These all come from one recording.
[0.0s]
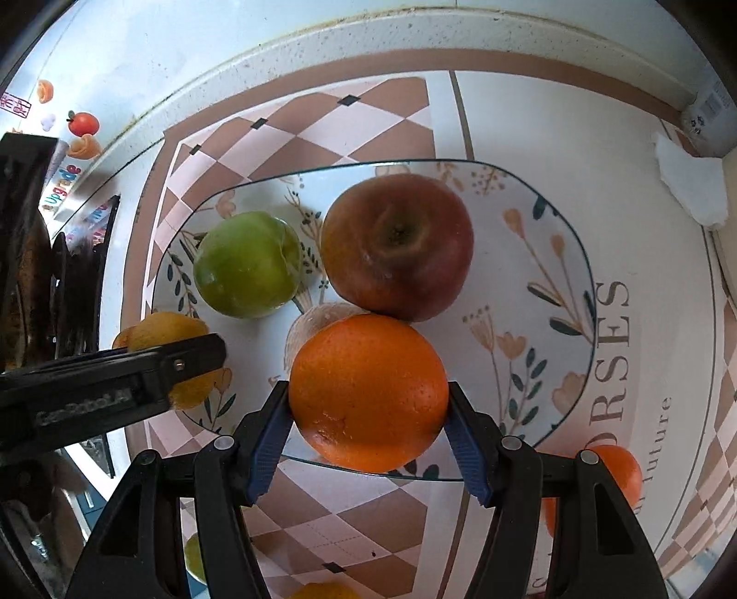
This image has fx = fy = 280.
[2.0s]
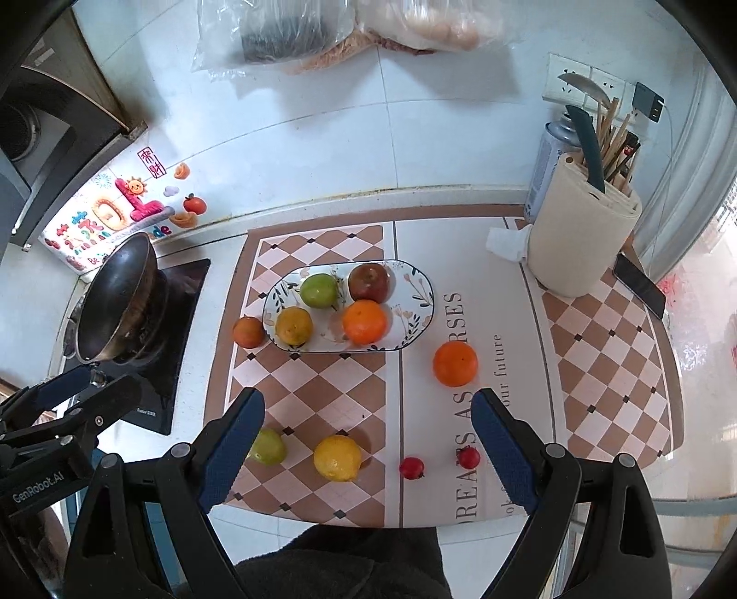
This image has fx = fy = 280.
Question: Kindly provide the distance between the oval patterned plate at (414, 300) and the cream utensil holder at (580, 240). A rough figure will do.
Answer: 11 in

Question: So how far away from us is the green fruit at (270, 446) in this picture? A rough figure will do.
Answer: 13 in

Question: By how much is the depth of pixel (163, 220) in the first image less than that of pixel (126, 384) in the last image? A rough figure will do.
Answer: 10 in

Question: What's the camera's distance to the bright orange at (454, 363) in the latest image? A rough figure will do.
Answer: 14 in

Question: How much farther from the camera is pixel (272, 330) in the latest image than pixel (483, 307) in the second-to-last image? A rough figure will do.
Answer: 12 in

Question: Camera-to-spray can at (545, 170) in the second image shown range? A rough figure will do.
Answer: 15 in

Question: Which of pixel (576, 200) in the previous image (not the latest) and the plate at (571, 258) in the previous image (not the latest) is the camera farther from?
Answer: pixel (576, 200) in the previous image (not the latest)

